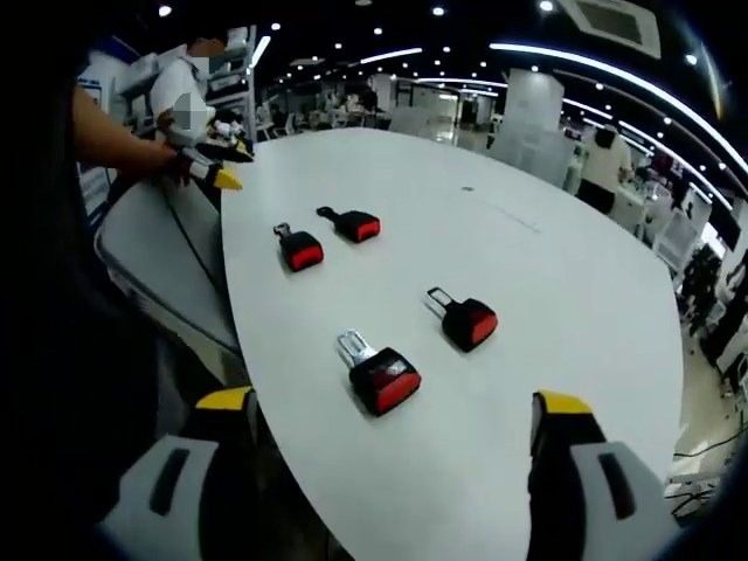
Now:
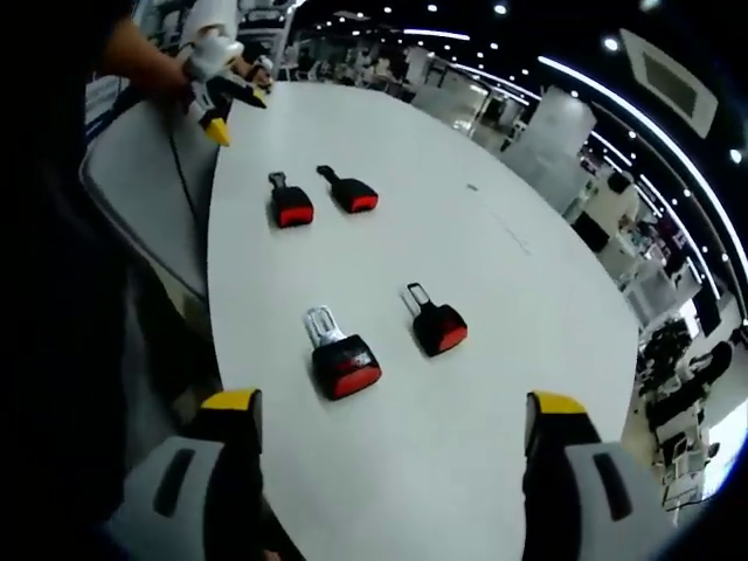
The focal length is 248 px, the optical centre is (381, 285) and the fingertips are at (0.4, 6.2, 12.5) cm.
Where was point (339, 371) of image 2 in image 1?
[378, 384]
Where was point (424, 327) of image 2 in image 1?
[453, 326]
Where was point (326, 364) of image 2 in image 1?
[364, 380]
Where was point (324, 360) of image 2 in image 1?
[361, 378]
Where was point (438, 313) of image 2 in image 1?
[463, 309]
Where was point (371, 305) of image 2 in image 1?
[396, 318]
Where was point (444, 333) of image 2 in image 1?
[474, 326]
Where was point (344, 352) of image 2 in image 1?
[379, 366]
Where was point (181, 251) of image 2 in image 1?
[208, 313]
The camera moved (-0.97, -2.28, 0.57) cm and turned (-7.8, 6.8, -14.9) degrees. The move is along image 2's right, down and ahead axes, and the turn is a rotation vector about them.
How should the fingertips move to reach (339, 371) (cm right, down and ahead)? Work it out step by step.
Match in image 1: (378, 384)
Lens distortion: small
Without the rotation = (378, 384) rotated by (7.8, -6.8, 14.9) degrees = (329, 340)
Disparity in y = 340 - 371 = -31 px
Pixels from centre = 340 - 285 = 55 px
Depth = (focal length * move down - pixels from centre * move ahead) / disparity = (248 * (-2.28) - 55 * 0.57) / (-31) = (-565.44 - 31.35) / (-31) = -596.79 / (-31) = 19.3 cm
Right of the camera ≈ -3.5 cm
Down from the camera ≈ 7.0 cm
Offset = (right, down, depth) - fingertips = (-3.5, 7.0, 19.3) - (0.4, 6.2, 12.5) = (-3.9, 0.8, 6.8) cm
Would closing now pinch that exact spot? no
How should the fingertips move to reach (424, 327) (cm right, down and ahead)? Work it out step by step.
Match in image 1: (453, 326)
Lens distortion: small
Without the rotation = (453, 326) rotated by (7.8, -6.8, 14.9) degrees = (413, 304)
Disparity in y = 304 - 327 = -23 px
Pixels from centre = 304 - 285 = 19 px
Depth = (focal length * move down - pixels from centre * move ahead) / disparity = (248 * (-2.28) - 19 * 0.57) / (-23) = (-565.44 - 10.83) / (-23) = -576.27 / (-23) = 25.1 cm
Right of the camera = (x - centre x) * depth / focal length = (424 - 381) * 25.1 / 248 = 4.4 cm
Down from the camera = (y - centre y) * depth / focal length = (327 - 285) * 25.1 / 248 = 4.3 cm
Offset = (right, down, depth) - fingertips = (4.4, 4.3, 25.1) - (0.4, 6.2, 12.5) = (4.0, -1.9, 12.6) cm
Would closing now pinch that exact spot? no
